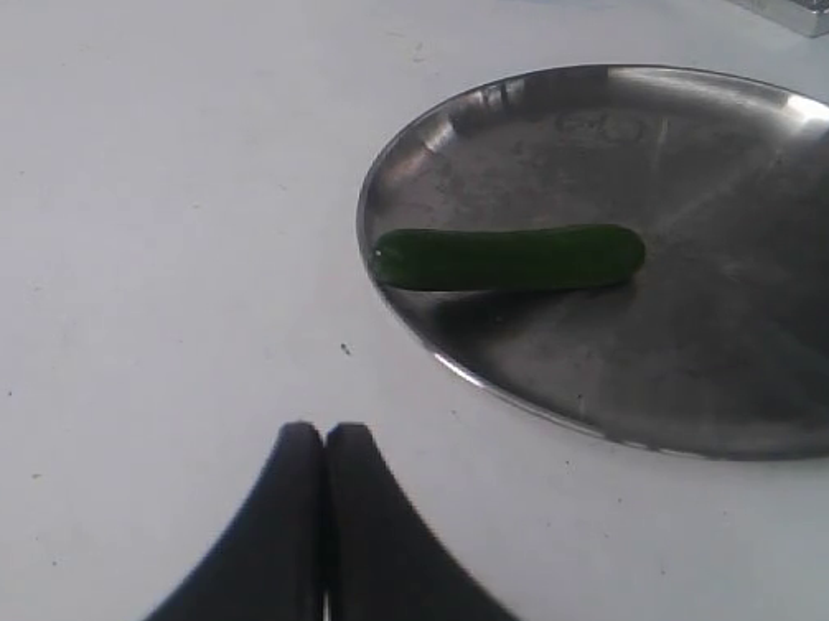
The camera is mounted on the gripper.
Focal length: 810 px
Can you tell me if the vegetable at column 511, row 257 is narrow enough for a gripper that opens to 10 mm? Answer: no
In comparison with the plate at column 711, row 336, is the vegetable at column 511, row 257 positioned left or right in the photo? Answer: left
